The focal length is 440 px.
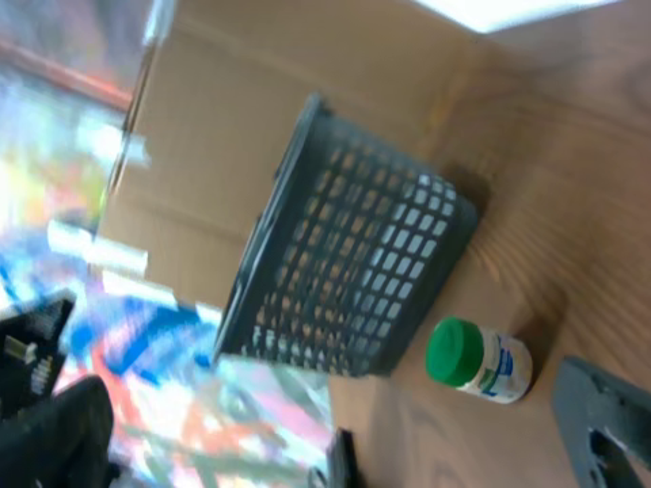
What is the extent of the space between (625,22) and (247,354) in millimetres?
627

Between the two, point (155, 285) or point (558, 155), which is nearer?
point (558, 155)

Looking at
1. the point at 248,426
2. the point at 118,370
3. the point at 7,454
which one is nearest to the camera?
the point at 7,454

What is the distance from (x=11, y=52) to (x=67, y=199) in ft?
1.030

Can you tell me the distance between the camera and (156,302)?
1086 millimetres

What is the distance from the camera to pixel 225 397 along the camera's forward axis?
3.903ft

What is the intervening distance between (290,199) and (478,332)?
26.6 cm

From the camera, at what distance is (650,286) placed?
343 mm

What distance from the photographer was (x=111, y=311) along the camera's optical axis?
3.553 ft

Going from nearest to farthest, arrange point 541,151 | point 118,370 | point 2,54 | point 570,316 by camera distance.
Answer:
point 570,316 → point 541,151 → point 2,54 → point 118,370

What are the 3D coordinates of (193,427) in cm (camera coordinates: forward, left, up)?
(120.8, 36.5, -50.7)

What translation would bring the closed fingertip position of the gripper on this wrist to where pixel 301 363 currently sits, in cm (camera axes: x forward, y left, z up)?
(58.4, 3.6, -15.0)

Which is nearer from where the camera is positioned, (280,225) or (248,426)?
(280,225)

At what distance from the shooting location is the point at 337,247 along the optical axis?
59.3 centimetres

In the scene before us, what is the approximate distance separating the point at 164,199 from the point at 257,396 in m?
0.584

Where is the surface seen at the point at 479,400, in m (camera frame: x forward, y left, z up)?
(0.484, -0.169, -0.172)

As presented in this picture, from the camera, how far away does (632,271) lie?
0.361 m

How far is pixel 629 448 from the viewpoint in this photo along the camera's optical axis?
73 millimetres

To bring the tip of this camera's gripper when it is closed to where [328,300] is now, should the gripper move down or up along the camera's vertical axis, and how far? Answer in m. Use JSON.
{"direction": "down", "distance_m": 0.046}

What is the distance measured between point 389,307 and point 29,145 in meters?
0.845

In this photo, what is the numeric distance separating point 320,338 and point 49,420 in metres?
0.593

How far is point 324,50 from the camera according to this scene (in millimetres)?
879

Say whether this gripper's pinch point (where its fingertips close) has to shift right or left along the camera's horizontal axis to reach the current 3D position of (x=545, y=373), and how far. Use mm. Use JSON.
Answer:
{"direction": "right", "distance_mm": 206}

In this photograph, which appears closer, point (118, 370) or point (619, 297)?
point (619, 297)

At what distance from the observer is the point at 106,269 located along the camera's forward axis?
102.6 centimetres

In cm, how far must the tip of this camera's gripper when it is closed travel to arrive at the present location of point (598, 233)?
40.7

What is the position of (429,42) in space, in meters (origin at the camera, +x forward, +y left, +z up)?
(0.890, -0.210, 0.409)
